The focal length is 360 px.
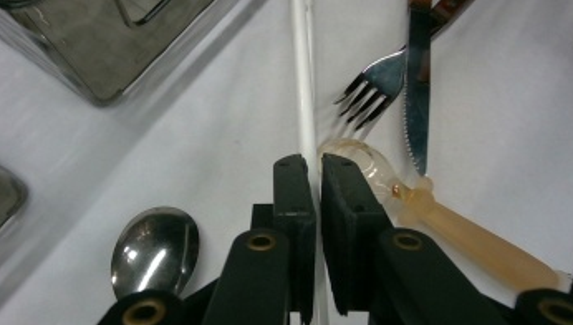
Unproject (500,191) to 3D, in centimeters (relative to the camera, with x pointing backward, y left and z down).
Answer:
(-19.3, -11.5, 1.6)

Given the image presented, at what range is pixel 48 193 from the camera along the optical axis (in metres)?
0.171

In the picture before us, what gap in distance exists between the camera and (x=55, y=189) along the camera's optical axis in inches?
6.75

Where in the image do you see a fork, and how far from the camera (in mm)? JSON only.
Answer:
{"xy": [375, 95], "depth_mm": 201}

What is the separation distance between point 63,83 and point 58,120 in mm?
21

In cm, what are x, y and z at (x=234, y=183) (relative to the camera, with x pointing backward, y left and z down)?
(-18.1, 2.6, 1.0)

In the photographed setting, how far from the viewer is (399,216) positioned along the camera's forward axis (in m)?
0.176

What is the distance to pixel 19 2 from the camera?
0.372 ft

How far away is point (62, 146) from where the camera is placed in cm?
17.8

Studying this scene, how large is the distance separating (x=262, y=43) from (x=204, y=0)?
4.0cm

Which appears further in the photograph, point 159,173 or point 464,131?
point 464,131

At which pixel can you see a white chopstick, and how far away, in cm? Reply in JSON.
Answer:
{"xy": [302, 60], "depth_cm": 19.9}

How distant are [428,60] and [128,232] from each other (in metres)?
0.183

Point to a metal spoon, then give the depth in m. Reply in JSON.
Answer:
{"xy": [156, 247], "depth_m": 0.161}

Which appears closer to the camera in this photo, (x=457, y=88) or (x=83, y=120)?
(x=83, y=120)

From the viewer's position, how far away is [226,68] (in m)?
0.200

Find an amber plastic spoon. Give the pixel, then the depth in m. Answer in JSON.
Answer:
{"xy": [447, 227], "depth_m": 0.172}

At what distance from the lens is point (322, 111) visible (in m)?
0.198

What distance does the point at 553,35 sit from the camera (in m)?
0.229

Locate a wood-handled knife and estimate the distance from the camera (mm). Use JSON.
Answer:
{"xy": [416, 85], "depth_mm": 200}
